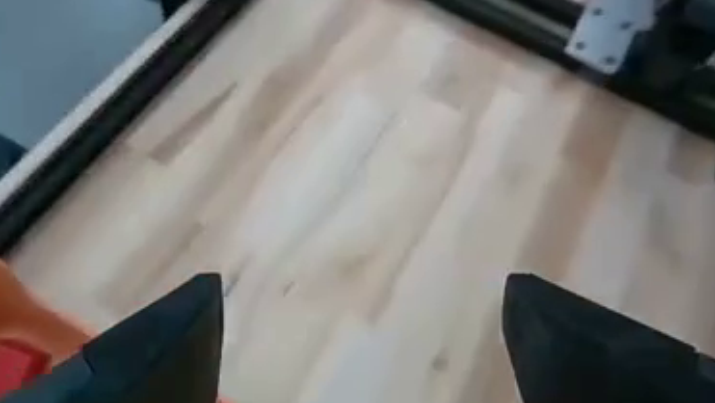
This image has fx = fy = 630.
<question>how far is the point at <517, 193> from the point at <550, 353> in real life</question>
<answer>44.9 cm</answer>
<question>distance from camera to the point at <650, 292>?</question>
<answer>50.5 cm</answer>
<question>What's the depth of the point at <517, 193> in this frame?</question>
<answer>53.0 cm</answer>
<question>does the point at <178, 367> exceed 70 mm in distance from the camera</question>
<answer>yes</answer>
